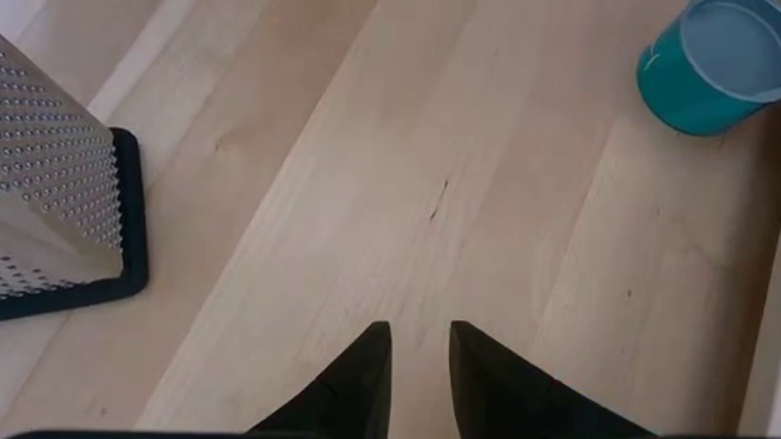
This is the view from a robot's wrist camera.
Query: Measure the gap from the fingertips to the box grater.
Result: Something like 12.0 centimeters.
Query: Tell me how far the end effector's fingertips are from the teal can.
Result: 22.6 centimeters from the fingertips.
